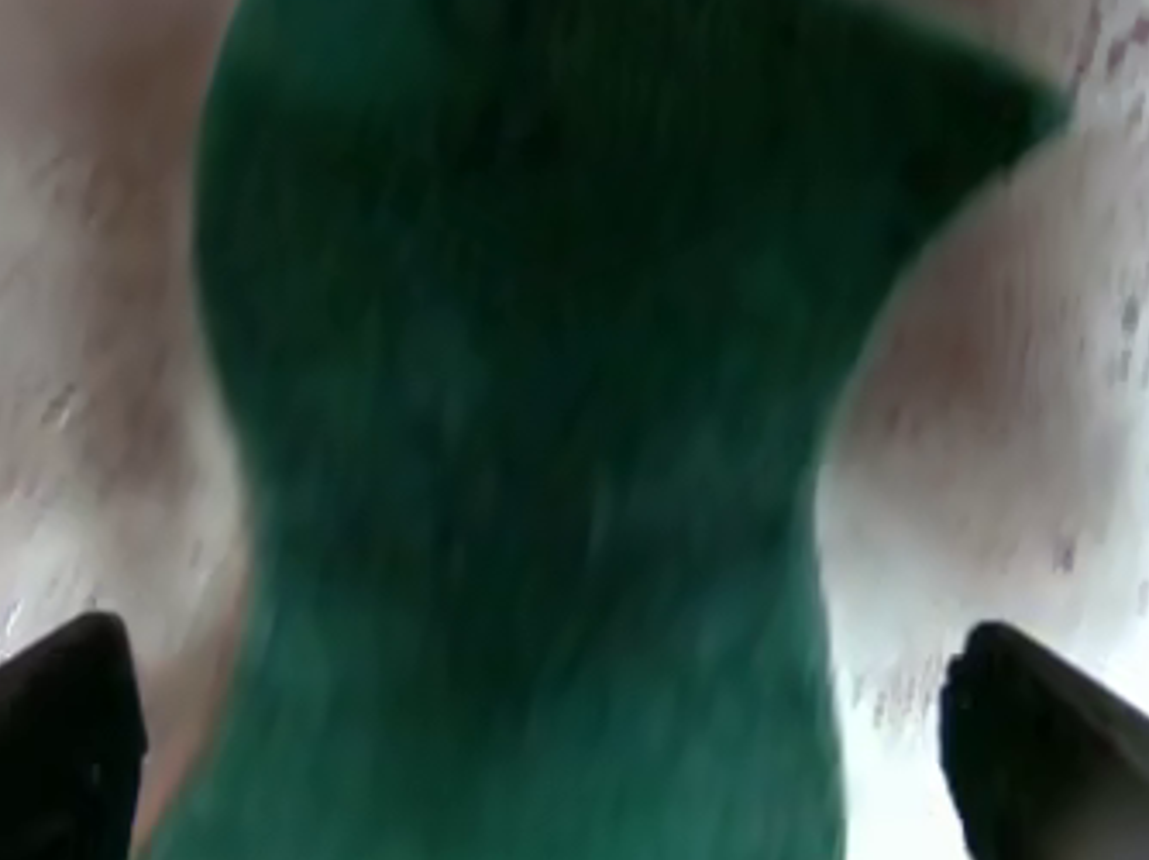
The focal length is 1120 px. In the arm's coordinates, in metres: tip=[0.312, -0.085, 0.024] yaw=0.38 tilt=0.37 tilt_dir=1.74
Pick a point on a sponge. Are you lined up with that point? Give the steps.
Sponge: pixel (538, 352)
Where the gripper would land: (527, 649)
Offset right in the picture ≈ 0.001 m
Offset up in the picture ≈ 0.027 m
Picture right, in the arm's axes = (cos(yaw), sin(yaw)) = (cos(0.38), sin(0.38)) = (0.929, 0.371)
Picture up, in the arm's axes = (-sin(yaw), cos(yaw)) = (-0.371, 0.929)
Move = offset right × picture right + offset up × picture up = 0.001 × (0.929, 0.371) + 0.027 × (-0.371, 0.929) = (-0.009, 0.025) m
New position = tip + move = (0.312, -0.085) + (-0.009, 0.025) = (0.303, -0.060) m
Length of the move = √((-0.009)² + 0.025²) = 0.027 m
Lined up (within 0.02 m)? 0.027 ≥ 0.02, so no
